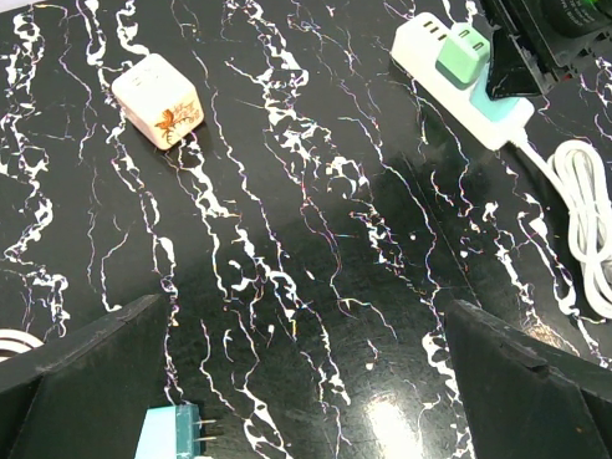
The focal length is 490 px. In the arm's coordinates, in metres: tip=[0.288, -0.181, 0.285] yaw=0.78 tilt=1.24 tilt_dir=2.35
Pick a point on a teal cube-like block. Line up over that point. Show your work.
Teal cube-like block: pixel (464, 55)
Where the gripper would land: (302, 394)
Offset right in the picture: about 0.141 m
Offset up in the picture: about 0.292 m
Picture right, in the arm's axes = (cos(yaw), sin(yaw)) = (cos(0.78), sin(0.78)) = (0.711, 0.703)
Picture up, in the arm's axes = (-sin(yaw), cos(yaw)) = (-0.703, 0.711)
Move = offset right * picture right + offset up * picture up = 0.141 * (0.711, 0.703) + 0.292 * (-0.703, 0.711) = (-0.105, 0.307) m
Target = tip + move = (0.288, -0.181) + (-0.105, 0.307) = (0.183, 0.126) m
Length of the move = sqrt((-0.105)^2 + 0.307^2) = 0.324 m
Lined up before the move (within 0.02 m)? 0.324 >= 0.02, so no
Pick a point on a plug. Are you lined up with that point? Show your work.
Plug: pixel (171, 439)
Where the gripper would land: (302, 394)
Offset right in the picture: about -0.098 m
Offset up in the picture: about -0.037 m
Picture right, in the arm's axes = (cos(yaw), sin(yaw)) = (cos(0.78), sin(0.78)) = (0.711, 0.703)
Picture up, in the arm's axes = (-sin(yaw), cos(yaw)) = (-0.703, 0.711)
Move = offset right * picture right + offset up * picture up = -0.098 * (0.711, 0.703) + (-0.037) * (-0.703, 0.711) = (-0.044, -0.095) m
Target = tip + move = (0.288, -0.181) + (-0.044, -0.095) = (0.244, -0.276) m
Length of the move = sqrt((-0.044)^2 + (-0.095)^2) = 0.105 m
Lined up (within 0.02 m)? 0.105 >= 0.02, so no
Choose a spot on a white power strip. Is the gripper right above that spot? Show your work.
White power strip: pixel (419, 36)
Where the gripper would land: (302, 394)
Offset right in the picture: about 0.113 m
Offset up in the picture: about 0.349 m
Picture right, in the arm's axes = (cos(yaw), sin(yaw)) = (cos(0.78), sin(0.78)) = (0.711, 0.703)
Picture up, in the arm's axes = (-sin(yaw), cos(yaw)) = (-0.703, 0.711)
Move = offset right * picture right + offset up * picture up = 0.113 * (0.711, 0.703) + 0.349 * (-0.703, 0.711) = (-0.165, 0.328) m
Target = tip + move = (0.288, -0.181) + (-0.165, 0.328) = (0.123, 0.147) m
Length of the move = sqrt((-0.165)^2 + 0.328^2) = 0.367 m
Lined up (within 0.02 m)? 0.367 >= 0.02, so no
